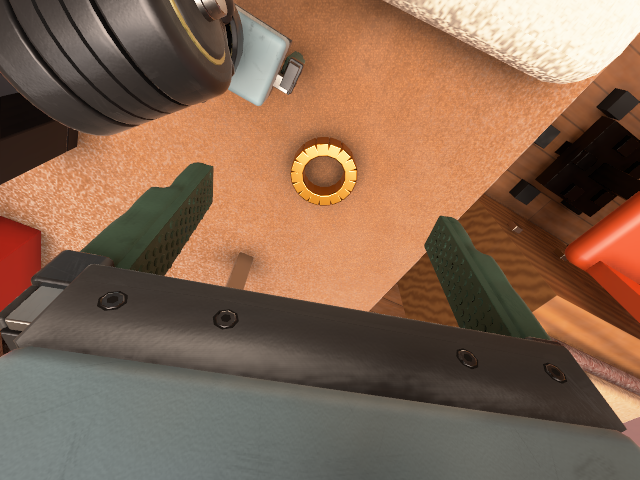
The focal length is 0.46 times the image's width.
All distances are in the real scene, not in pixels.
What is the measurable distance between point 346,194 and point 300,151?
78 millimetres

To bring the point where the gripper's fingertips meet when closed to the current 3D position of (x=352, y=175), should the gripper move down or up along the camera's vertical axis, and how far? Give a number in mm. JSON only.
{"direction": "up", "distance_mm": 63}

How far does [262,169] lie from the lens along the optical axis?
398 millimetres

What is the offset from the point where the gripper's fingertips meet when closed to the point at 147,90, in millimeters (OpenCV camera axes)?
(-71, -43, -33)

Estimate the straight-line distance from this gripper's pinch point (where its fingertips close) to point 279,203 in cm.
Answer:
28.3

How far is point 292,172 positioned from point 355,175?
0.077m

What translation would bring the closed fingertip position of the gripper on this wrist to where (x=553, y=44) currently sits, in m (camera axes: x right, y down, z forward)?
(0.186, -0.143, 0.096)

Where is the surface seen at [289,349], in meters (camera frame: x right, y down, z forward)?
(-0.006, 0.020, 0.056)

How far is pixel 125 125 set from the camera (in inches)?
5.51

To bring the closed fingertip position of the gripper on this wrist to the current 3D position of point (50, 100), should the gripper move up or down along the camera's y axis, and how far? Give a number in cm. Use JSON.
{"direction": "up", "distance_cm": 3.8}

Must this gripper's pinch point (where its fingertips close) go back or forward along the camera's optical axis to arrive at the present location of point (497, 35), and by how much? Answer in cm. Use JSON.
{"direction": "forward", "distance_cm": 10.1}

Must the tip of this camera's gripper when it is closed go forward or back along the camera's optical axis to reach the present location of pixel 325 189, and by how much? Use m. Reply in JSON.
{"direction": "forward", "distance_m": 0.249}

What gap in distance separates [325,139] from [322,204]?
0.265 feet

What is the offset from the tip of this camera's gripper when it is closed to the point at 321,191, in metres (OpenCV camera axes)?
(-0.001, -0.047, 0.245)

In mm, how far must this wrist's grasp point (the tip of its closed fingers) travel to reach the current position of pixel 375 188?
272

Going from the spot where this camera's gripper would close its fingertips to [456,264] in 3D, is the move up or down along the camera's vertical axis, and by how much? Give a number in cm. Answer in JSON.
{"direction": "down", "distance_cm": 2.6}

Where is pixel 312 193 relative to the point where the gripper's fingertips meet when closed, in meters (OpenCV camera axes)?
(-0.013, -0.043, 0.235)

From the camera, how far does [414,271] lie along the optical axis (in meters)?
1.276

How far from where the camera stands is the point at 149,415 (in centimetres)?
4.2

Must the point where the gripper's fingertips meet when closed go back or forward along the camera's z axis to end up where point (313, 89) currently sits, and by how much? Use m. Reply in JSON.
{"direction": "forward", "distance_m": 0.189}
